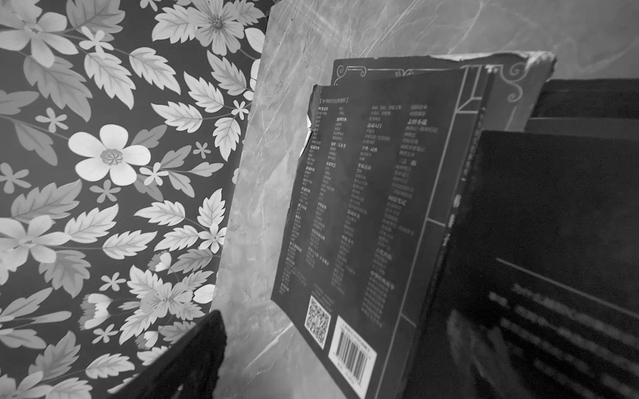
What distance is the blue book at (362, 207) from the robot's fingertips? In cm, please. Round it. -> ~7 cm.
